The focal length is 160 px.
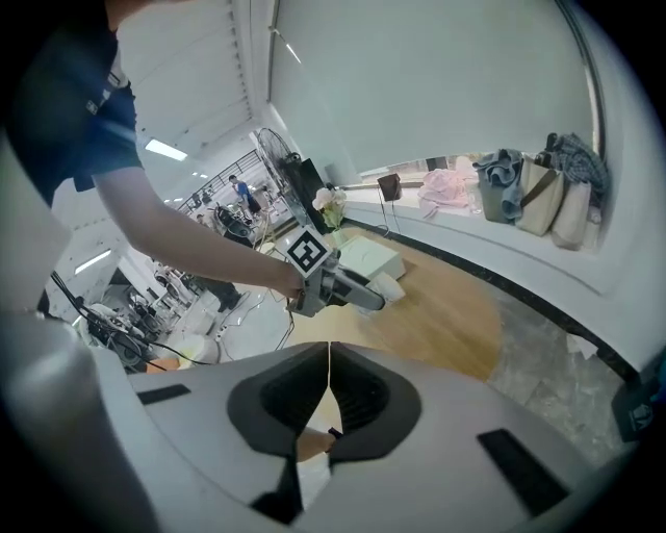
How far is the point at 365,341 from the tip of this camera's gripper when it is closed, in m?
0.308

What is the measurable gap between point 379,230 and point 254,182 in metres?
3.928

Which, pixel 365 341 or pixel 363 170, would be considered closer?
pixel 365 341

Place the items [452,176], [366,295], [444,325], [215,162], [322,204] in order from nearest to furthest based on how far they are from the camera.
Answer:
1. [366,295]
2. [444,325]
3. [322,204]
4. [452,176]
5. [215,162]

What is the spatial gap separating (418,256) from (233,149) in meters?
4.826

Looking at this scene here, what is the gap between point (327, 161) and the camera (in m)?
2.058

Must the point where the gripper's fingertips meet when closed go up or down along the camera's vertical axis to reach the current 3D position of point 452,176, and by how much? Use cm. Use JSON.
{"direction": "up", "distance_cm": 59.8}

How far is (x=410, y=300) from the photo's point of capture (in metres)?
0.392

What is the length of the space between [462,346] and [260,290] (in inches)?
83.14

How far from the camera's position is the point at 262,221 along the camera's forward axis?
13.973 ft

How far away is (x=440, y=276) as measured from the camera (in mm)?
392

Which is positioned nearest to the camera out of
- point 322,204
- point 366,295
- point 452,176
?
point 366,295

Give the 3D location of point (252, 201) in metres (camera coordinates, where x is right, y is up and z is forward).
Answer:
(-2.160, 1.784, 3.885)

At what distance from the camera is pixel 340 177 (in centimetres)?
205.0

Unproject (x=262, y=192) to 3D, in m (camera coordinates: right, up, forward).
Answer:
(-1.911, 2.082, 3.971)

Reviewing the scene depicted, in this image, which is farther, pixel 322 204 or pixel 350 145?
pixel 350 145

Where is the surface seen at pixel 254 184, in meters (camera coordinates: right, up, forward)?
(-2.104, 2.244, 3.797)

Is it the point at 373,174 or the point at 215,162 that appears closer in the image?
the point at 373,174

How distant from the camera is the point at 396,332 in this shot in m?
0.345

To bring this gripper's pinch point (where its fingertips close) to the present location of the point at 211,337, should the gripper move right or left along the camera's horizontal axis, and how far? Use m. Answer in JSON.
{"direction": "left", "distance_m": 1.519}

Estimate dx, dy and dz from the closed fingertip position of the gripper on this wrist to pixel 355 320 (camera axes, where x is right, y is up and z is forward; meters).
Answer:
(0.077, -0.102, 0.328)

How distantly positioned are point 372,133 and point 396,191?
524mm

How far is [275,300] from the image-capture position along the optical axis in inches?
64.12

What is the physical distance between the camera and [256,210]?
4048 mm

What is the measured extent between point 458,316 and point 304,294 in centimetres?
34.2

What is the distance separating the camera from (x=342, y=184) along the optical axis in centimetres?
214.6

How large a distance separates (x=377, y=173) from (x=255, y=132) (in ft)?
12.338
